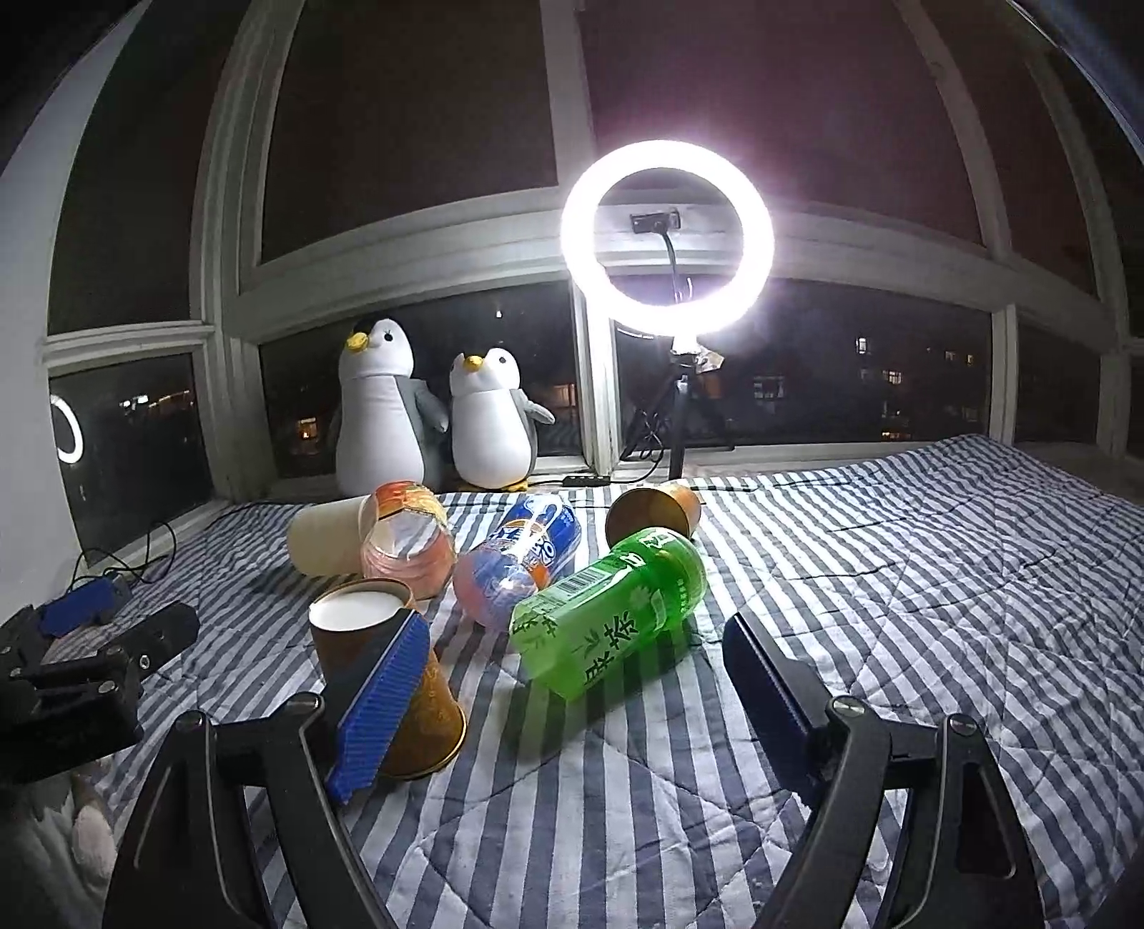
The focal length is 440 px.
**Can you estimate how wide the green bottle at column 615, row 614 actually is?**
~5.6 cm

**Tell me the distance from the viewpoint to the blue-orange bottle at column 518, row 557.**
~28.3 cm

